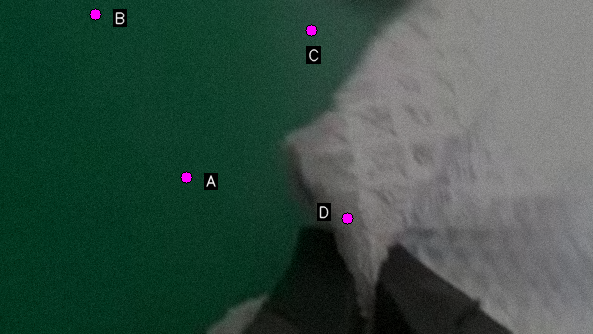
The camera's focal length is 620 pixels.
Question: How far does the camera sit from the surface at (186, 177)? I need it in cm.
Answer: Approx. 23.0 centimeters.

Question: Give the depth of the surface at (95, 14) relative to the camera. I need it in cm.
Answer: Approx. 24.4 centimeters.

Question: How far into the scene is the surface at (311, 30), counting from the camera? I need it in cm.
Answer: Approx. 23.6 centimeters.

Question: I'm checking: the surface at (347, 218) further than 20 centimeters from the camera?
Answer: No.

